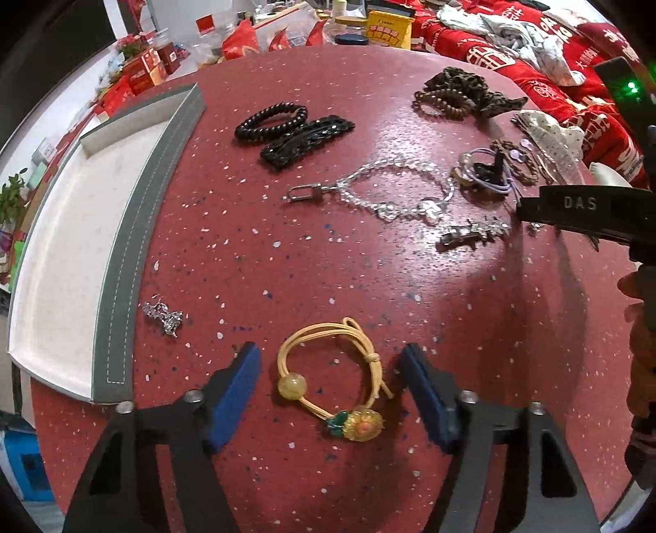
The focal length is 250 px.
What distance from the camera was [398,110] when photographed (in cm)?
19.9

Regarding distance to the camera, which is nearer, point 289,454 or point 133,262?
point 289,454

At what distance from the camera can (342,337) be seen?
4.93 inches

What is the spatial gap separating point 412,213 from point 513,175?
13.0 centimetres

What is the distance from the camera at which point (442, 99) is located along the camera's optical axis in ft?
0.65

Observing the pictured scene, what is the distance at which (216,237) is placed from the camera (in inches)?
5.75

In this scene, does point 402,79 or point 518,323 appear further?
point 402,79

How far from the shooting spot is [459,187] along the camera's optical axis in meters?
0.16

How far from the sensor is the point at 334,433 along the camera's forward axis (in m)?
0.10

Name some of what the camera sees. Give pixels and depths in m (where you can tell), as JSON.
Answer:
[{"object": "red counter", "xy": [254, 254], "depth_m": 0.142}, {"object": "grey-rimmed white tray", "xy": [119, 295], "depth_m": 0.111}, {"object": "yellow hair tie", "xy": [333, 379]}, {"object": "crystal bracelet", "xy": [394, 193]}, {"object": "small silver trinket", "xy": [164, 318], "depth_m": 0.124}]

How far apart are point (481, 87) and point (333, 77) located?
0.17m

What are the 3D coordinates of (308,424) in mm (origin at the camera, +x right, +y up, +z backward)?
(-11, -71, -109)

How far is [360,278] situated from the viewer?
0.14m

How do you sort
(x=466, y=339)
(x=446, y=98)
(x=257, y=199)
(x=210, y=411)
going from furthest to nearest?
(x=446, y=98) → (x=257, y=199) → (x=466, y=339) → (x=210, y=411)

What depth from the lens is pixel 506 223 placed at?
151 mm

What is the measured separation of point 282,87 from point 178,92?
11.8 cm

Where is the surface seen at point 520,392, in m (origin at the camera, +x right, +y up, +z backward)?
(0.116, -0.069, -0.111)

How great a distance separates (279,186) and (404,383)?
0.14 metres
